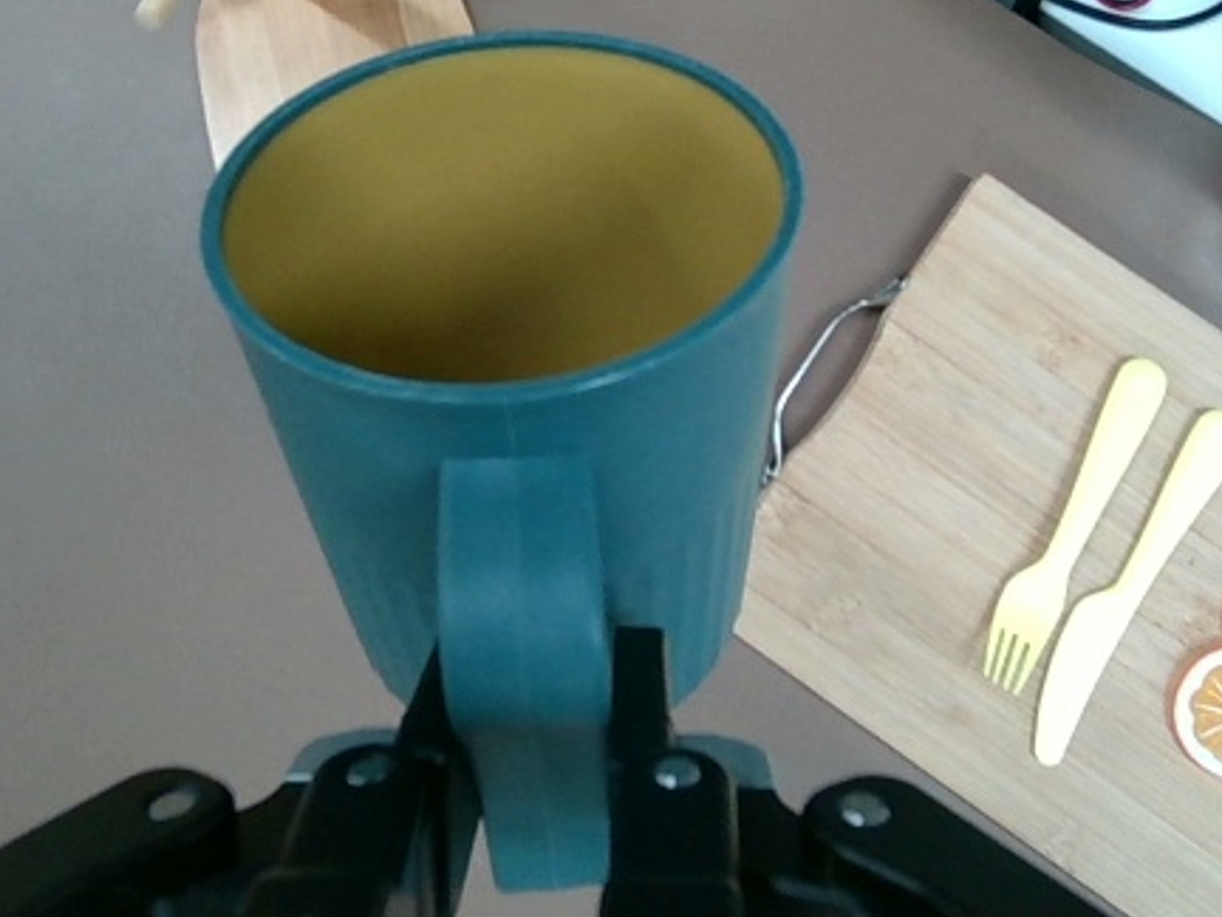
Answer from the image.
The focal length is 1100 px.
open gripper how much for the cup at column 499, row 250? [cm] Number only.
6.9
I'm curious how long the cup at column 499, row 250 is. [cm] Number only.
11.1
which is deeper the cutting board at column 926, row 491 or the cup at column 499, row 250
cutting board
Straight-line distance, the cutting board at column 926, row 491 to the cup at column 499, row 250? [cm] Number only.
34.4
